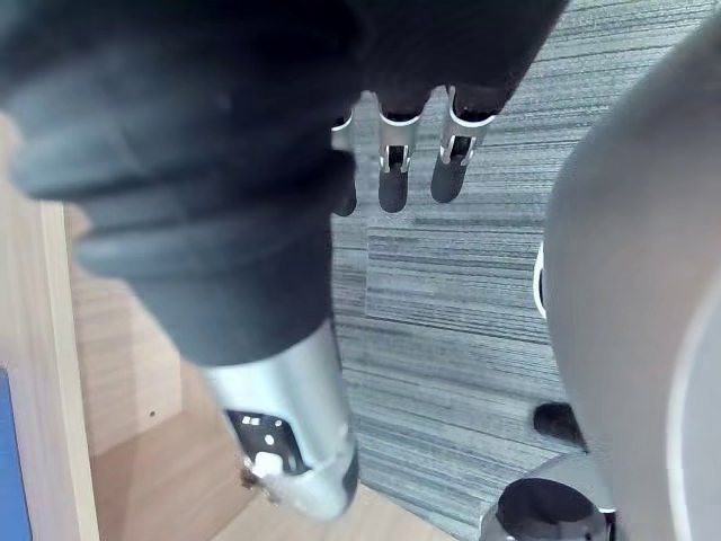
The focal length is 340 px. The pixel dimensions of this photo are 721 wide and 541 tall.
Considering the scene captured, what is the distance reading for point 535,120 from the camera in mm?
533

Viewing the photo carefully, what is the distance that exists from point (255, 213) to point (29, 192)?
1.25 inches

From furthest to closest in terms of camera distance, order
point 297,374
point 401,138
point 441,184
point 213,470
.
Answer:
point 213,470 > point 441,184 > point 401,138 > point 297,374

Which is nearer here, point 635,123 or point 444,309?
point 635,123

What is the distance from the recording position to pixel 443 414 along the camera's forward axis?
668 millimetres

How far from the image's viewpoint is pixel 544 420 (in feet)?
1.89

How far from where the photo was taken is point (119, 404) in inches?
28.96

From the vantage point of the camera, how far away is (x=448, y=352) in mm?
647

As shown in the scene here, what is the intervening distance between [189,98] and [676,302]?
0.09 m

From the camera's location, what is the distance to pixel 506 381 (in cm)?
60.7

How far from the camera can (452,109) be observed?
0.13 meters

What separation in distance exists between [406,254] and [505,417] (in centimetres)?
34.7

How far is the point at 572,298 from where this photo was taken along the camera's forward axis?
85mm

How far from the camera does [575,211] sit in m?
0.08

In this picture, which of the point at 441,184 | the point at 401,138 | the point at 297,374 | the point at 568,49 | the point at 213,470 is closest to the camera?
the point at 297,374

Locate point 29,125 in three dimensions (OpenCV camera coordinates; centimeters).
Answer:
(-3.7, -1.8, 3.9)

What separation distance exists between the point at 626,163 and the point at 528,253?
54.5cm

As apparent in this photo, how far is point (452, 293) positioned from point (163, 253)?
624 millimetres

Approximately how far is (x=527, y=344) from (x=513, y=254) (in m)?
0.16

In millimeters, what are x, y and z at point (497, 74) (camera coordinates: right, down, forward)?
(31, -44, 72)

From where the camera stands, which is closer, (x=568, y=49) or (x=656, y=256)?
(x=656, y=256)

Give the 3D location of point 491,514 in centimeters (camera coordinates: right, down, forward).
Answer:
(8.7, 14.4, 21.2)

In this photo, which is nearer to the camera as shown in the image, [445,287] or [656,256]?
[656,256]
